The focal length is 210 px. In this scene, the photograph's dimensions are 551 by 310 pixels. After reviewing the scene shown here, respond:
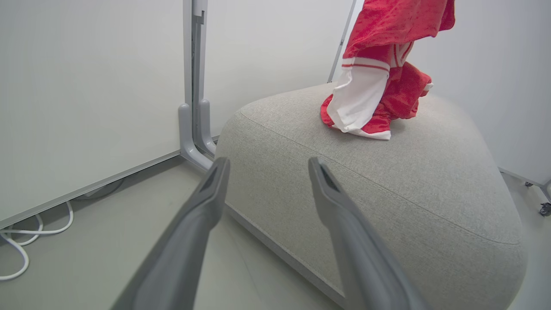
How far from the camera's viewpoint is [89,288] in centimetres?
40.0

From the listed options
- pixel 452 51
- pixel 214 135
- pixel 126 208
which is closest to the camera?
pixel 126 208

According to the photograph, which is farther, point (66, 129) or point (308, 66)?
point (308, 66)

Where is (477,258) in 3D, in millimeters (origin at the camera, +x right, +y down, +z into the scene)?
(245, 134, 244)

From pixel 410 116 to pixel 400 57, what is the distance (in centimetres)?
11.3

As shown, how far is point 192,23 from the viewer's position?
570 millimetres

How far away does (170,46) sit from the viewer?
541 mm

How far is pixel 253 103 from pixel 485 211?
0.44 meters

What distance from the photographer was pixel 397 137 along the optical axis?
1.271ft

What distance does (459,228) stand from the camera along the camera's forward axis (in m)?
0.26

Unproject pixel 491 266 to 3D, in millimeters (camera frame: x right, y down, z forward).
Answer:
(260, 143, 239)

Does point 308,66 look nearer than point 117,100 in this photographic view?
No

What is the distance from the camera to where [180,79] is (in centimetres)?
60.6

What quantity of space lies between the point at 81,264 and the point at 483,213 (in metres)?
0.74

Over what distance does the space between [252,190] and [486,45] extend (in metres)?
1.30

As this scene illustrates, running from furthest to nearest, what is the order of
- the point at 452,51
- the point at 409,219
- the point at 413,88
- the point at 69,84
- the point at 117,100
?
1. the point at 452,51
2. the point at 117,100
3. the point at 69,84
4. the point at 413,88
5. the point at 409,219

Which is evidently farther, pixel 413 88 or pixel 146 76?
pixel 146 76

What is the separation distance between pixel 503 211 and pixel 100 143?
788 millimetres

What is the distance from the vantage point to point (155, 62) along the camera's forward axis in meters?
0.53

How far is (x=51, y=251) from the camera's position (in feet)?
1.44

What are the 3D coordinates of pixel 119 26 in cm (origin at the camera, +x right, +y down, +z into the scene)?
(-33.6, -26.0, 43.1)

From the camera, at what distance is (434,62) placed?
1.09 metres

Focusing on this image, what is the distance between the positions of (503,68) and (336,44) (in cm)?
84.4
